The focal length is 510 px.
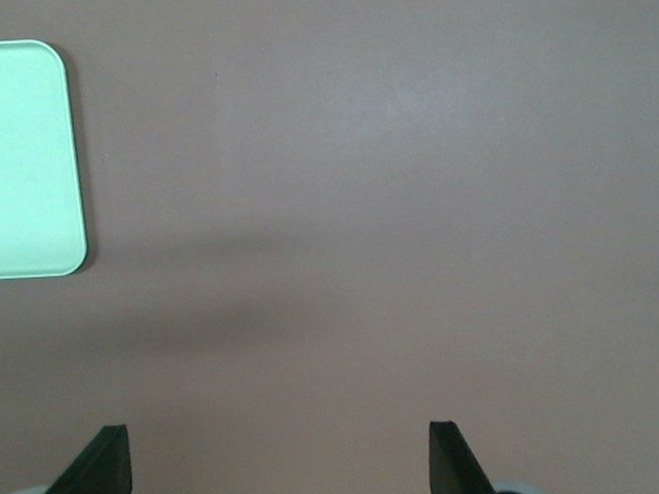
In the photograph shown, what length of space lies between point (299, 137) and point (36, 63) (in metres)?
0.30

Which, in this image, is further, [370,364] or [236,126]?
[370,364]

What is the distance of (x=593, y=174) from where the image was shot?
595 mm

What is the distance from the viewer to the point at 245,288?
0.60 metres

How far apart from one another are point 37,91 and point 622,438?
820 mm

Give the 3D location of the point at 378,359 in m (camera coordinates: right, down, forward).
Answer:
(0.059, 0.137, 0.624)

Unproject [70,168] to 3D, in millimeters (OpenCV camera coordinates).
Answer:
(-298, -90, 573)

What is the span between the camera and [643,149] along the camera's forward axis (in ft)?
1.94

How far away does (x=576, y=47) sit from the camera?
0.57m

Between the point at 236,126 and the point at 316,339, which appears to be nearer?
the point at 236,126

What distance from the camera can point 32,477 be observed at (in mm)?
635

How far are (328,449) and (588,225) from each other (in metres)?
0.42

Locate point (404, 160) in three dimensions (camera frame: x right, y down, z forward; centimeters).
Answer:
(8.5, -9.9, 58.5)

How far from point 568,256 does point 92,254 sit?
564 millimetres

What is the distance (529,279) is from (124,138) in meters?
0.50

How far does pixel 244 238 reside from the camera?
1.951 ft

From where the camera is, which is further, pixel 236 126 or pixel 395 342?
pixel 395 342

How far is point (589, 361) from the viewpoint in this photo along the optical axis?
0.63 m

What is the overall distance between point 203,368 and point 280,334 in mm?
105

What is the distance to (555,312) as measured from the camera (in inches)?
24.45

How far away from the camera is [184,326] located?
610mm
